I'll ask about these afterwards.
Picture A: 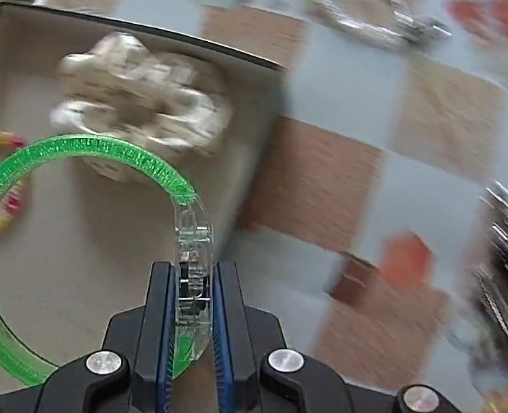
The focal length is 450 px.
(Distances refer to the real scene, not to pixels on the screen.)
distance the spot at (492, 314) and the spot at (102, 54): about 267 mm
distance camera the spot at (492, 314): about 228 mm
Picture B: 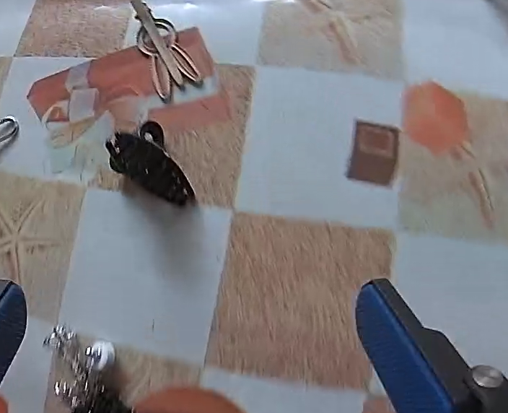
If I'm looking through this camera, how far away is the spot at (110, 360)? about 165 mm
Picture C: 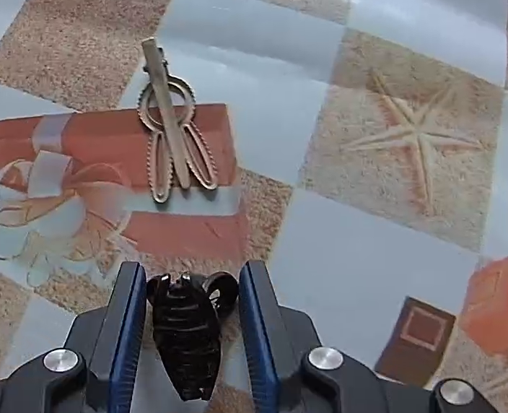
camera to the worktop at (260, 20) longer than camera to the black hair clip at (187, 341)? yes
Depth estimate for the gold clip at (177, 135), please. about 141 mm
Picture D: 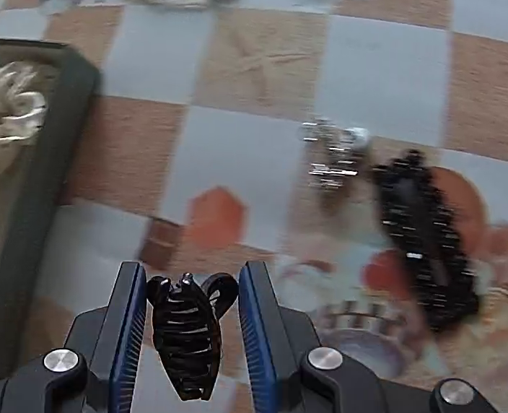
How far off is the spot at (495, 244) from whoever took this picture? about 183 mm
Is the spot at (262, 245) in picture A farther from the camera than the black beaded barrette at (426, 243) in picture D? yes
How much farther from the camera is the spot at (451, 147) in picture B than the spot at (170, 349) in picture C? 60 mm
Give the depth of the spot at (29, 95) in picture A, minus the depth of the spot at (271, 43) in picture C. 123 mm
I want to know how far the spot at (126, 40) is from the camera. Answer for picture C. about 150 mm
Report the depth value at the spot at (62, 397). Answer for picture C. about 69 mm
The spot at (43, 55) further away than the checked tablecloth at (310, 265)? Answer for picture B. yes
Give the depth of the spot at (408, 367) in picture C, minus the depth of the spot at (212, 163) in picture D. -98 mm
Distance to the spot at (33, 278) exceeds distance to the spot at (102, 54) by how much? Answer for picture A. about 36 mm
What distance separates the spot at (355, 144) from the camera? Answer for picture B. about 178 mm
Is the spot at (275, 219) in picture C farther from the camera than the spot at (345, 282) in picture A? no
